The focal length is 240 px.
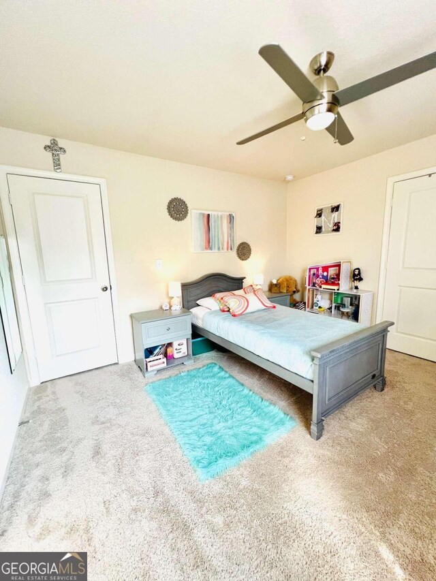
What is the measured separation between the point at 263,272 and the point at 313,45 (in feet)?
9.83

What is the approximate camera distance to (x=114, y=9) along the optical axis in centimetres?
120

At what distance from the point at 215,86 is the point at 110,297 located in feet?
7.73

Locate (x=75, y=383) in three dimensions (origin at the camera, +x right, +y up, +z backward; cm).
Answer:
(-155, -102, -260)

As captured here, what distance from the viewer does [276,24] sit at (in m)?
1.29

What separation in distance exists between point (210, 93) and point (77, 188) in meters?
1.72

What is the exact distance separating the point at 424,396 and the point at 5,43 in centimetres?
402

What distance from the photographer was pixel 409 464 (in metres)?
1.52

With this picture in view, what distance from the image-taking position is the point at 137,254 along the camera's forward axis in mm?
3008

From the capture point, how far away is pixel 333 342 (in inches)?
72.3

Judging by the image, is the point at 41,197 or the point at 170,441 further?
the point at 41,197

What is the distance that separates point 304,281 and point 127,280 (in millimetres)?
2986

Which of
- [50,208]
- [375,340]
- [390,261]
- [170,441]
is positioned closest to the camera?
[170,441]

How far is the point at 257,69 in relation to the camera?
1580mm

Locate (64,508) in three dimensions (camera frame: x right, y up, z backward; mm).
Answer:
(-850, -1207, -1316)

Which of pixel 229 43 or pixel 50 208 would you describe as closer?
pixel 229 43

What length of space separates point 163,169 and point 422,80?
256cm

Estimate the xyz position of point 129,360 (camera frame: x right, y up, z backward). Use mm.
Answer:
(-1162, -917, -3109)

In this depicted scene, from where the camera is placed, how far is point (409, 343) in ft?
10.0

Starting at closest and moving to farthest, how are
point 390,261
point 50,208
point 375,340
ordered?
point 375,340, point 50,208, point 390,261

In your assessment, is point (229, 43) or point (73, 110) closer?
point (229, 43)

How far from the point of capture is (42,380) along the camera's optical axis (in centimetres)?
261

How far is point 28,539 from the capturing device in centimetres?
117
